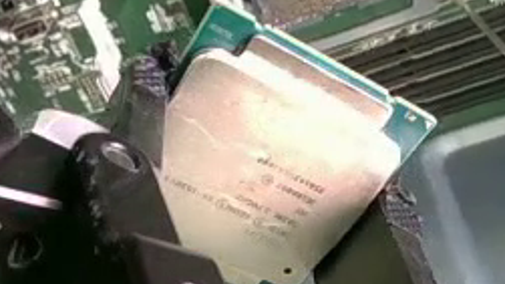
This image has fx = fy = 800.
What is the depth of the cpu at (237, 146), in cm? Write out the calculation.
True size: about 4.2 cm
Opposite edges: (165, 106), (358, 214)
Apparent size = sqrt((358 - 165)^2 + (214 - 106)^2) = 221 px
Distance from the camera = focal length * true size / apparent size = 800 * 4.2 / 221 = 15.2 cm
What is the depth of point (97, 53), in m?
0.311
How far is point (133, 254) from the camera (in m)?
0.090
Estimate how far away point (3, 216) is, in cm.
10.7
